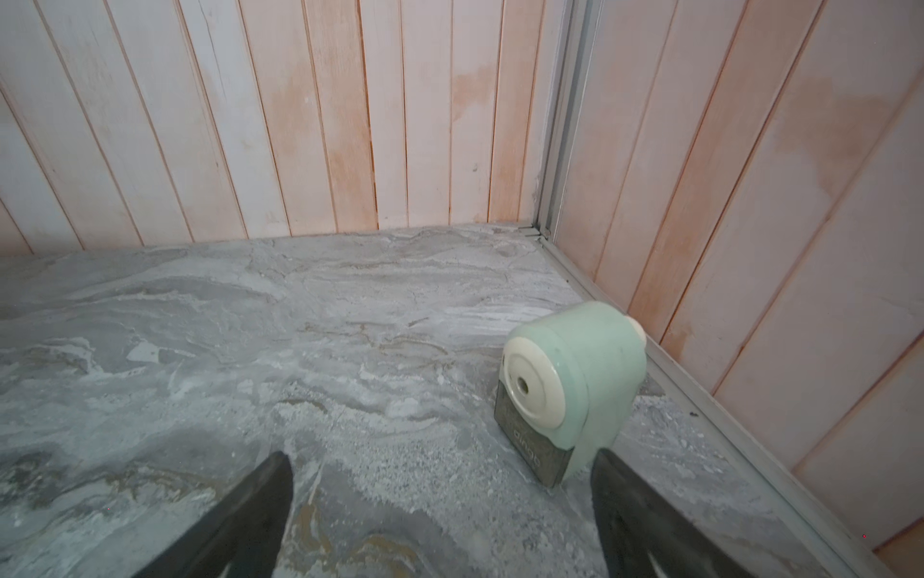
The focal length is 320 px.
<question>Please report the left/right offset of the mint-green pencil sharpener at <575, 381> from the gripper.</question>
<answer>I'd say 6.1cm right.</answer>
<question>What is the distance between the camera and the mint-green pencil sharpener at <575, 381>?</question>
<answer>Roughly 15.2cm.</answer>
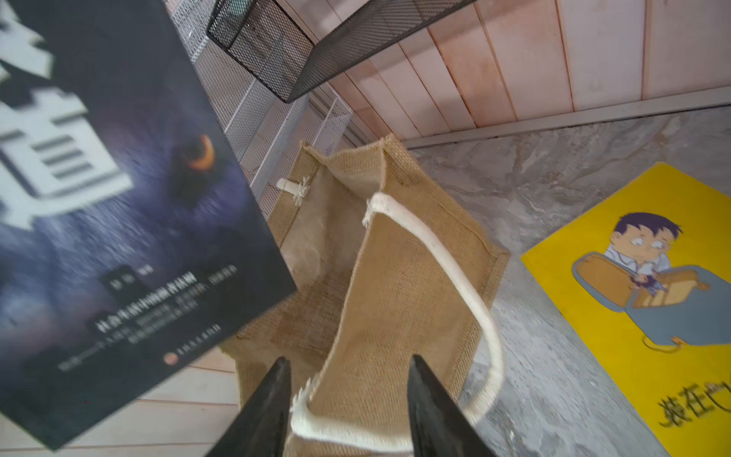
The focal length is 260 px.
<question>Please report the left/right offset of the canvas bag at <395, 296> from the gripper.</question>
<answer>I'd say 3.7cm right.</answer>
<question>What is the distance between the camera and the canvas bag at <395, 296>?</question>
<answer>Roughly 22.4cm.</answer>
